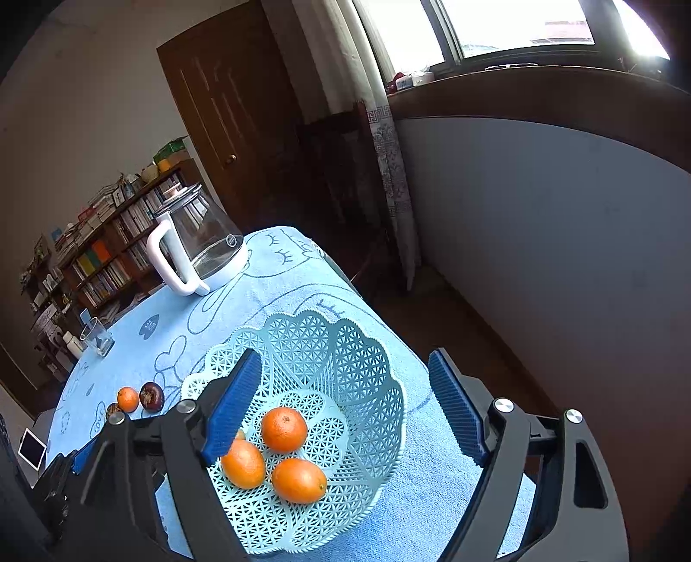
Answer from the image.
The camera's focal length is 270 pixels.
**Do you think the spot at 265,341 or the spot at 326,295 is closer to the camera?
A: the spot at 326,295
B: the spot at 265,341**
B: the spot at 265,341

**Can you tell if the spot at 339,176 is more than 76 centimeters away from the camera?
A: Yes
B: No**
A: Yes

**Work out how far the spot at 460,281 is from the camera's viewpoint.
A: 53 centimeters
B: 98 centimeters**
B: 98 centimeters

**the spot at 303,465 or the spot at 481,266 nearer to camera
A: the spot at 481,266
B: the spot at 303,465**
B: the spot at 303,465

